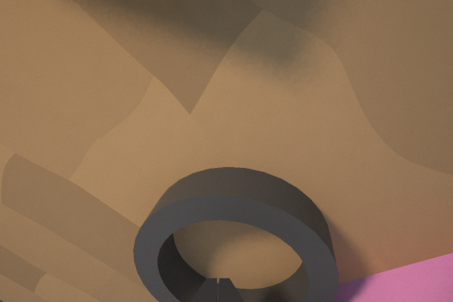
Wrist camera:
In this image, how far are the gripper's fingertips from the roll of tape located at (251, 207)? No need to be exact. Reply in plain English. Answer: Around 2 in, I'd say.
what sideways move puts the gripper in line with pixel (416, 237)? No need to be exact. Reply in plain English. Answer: About 4 in right, I think.
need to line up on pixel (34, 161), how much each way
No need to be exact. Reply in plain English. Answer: About 4 in left and 2 in up.
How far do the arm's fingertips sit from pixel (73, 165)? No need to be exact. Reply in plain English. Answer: Something like 4 in.
